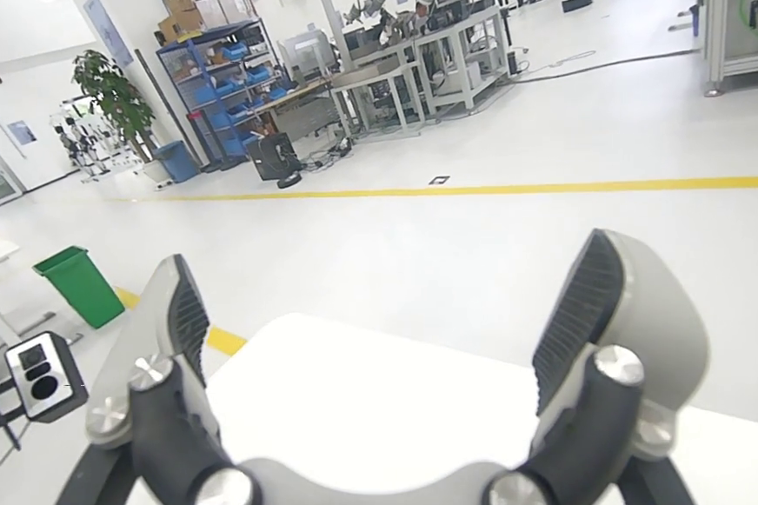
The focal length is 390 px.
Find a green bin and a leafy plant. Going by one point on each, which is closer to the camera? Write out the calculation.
Green bin: pixel (69, 269), depth ≈ 222.7 cm
Leafy plant: pixel (100, 78), depth ≈ 471.7 cm
Comparison: 222.7 < 471.7
Closer: green bin
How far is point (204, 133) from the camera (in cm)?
490.2
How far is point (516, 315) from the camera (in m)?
1.418
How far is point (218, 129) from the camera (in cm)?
488.3
